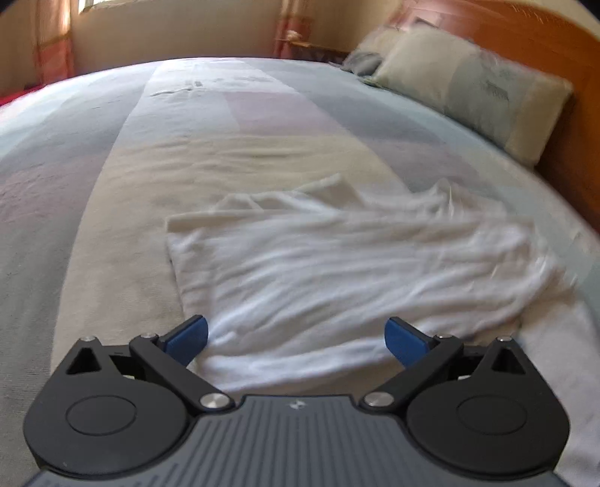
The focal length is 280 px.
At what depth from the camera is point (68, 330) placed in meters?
0.149

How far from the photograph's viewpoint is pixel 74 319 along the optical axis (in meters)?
0.157

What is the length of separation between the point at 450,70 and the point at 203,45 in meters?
1.757

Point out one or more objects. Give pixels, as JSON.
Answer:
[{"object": "folded white cloth", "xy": [337, 270]}, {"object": "wooden headboard", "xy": [525, 29]}]

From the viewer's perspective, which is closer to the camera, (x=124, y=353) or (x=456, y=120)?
(x=124, y=353)

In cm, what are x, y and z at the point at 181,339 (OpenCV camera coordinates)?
(-5.0, 3.7, 10.9)

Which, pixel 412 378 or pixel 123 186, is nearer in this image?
pixel 412 378

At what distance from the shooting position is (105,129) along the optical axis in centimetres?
42.3

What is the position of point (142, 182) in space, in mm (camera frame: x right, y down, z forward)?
(-192, -88, 302)

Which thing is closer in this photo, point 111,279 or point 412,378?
point 412,378

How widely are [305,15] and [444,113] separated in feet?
5.306

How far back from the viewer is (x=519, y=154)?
1.956 ft

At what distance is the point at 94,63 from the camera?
1.272 meters

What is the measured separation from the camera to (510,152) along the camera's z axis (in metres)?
0.615

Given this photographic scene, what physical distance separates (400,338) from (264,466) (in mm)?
94

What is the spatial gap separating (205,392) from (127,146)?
0.452 m

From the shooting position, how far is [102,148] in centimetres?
35.9

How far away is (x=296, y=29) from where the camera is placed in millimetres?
1618
